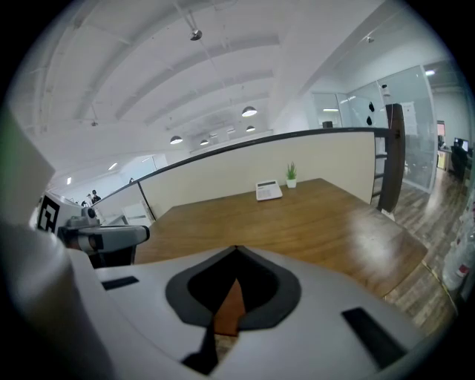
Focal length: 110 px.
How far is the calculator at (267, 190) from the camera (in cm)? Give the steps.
Physical size ≈ 12.2 cm
Opposite edges: (256, 192), (280, 188)
Size in the image = sqrt((280 - 256)^2 + (192 - 188)^2) = 24 px
Depth = focal length * physical size / size in the image = 110 * 12.2 / 24 = 55.9 cm
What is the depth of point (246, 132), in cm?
492.7
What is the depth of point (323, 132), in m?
0.50
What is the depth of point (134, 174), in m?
4.29
